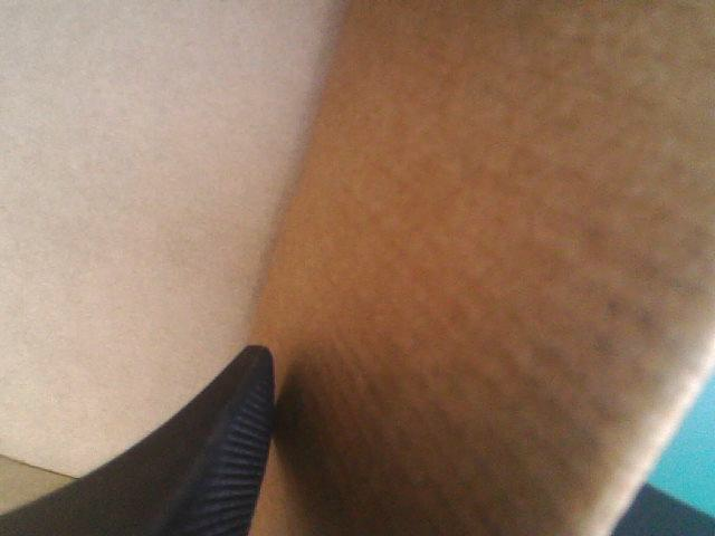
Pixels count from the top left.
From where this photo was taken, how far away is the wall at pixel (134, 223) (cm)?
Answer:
About 16.4 cm.
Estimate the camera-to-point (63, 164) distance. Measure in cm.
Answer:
16.0 cm, roughly.
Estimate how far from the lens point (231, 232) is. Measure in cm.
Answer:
Its depth is about 16.3 cm.
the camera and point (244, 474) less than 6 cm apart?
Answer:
nope
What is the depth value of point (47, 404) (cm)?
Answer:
Maybe 18.3 cm.
